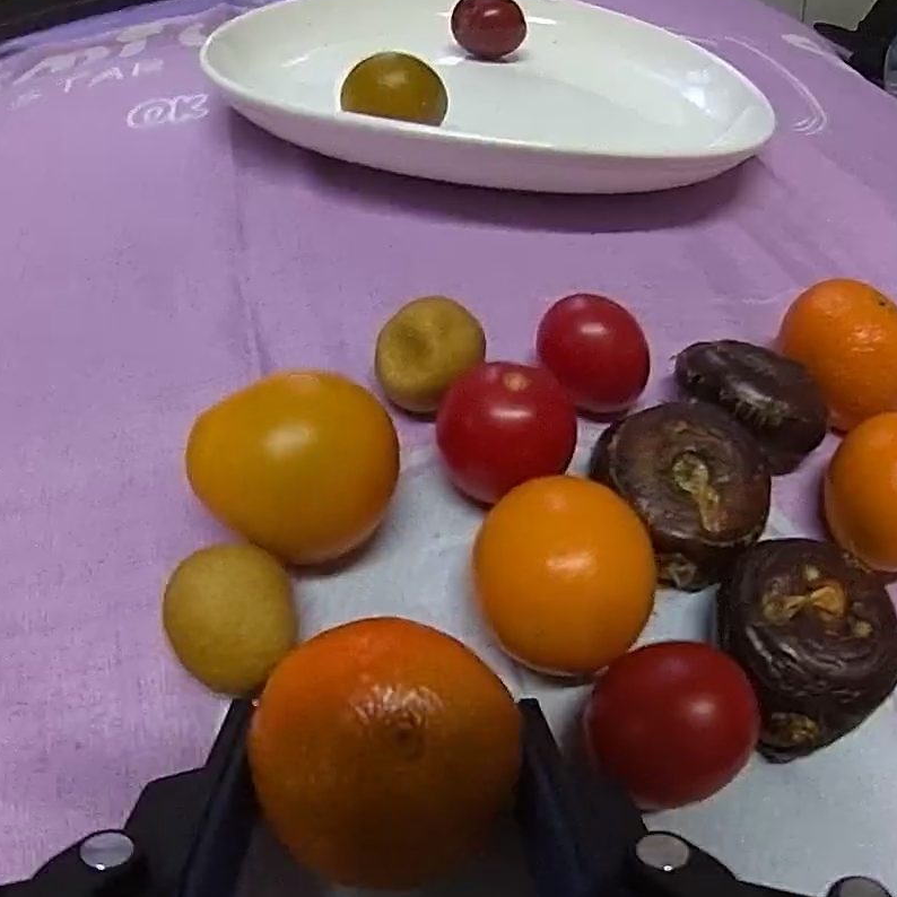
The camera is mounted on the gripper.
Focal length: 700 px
(1) Confirm or deny: the tangerine is wider than 8.9 centimetres.
Solution: No
(2) Which one is more in the foreground, the dark red tomato or the white oval plate?
Solution: The white oval plate
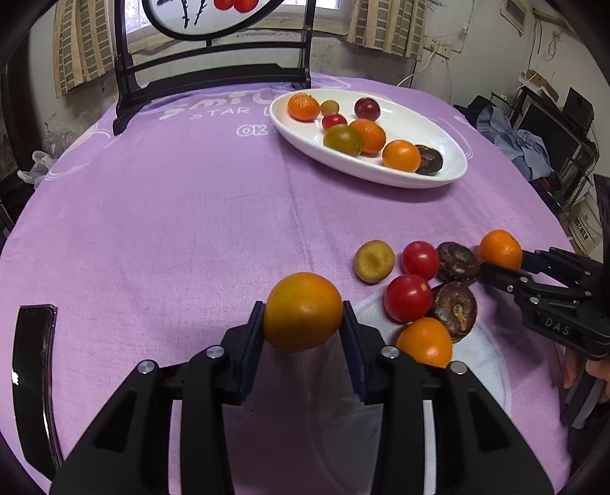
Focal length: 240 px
(3) Confirm or deny: the small orange fruit is wider than 4.8 centimetres.
Solution: No
(4) Which one is more in the foreground, the small orange fruit or the dark wooden chair?
Solution: The small orange fruit
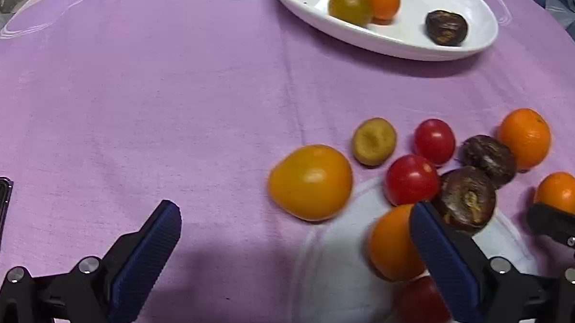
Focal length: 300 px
(5) Confirm or deny: the yellow fruit is wider than 8 centimetres.
Solution: No
